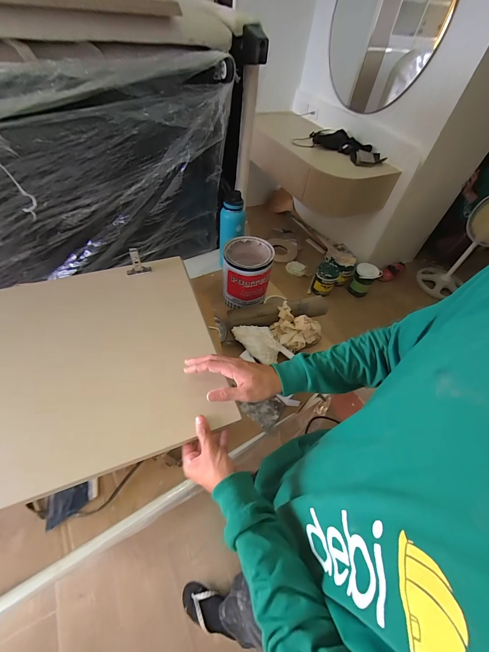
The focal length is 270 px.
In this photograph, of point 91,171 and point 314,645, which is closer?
point 314,645

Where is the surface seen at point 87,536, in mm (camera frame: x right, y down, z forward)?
(-317, 426, 540)

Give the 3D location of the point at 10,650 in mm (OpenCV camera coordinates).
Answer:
(-879, 1221, 1002)

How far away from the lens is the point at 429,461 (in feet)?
0.710

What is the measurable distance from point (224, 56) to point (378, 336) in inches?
30.93

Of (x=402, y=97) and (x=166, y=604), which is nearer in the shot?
(x=166, y=604)

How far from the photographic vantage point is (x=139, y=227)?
0.880m

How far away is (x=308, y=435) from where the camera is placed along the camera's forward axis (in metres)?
0.629

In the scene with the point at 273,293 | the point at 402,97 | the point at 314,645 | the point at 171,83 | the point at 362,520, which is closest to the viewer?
the point at 362,520

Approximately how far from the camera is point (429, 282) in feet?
7.964

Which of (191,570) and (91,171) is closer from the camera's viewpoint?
(91,171)

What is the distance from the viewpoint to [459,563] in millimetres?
159

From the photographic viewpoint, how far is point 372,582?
0.215m

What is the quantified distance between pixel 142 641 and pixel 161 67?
183.0 centimetres

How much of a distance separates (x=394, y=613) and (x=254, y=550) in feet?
0.636

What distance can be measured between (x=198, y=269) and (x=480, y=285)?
1.008 metres

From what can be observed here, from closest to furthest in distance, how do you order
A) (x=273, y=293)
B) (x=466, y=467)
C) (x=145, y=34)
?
(x=466, y=467), (x=145, y=34), (x=273, y=293)

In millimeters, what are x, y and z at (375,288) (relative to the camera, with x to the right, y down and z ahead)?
(1147, -324, 2326)

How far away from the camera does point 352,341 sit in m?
0.496

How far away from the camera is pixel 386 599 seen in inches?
7.68

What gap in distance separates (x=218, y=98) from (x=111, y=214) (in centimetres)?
44.0

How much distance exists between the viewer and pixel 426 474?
0.691 ft

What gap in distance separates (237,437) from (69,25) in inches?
37.00
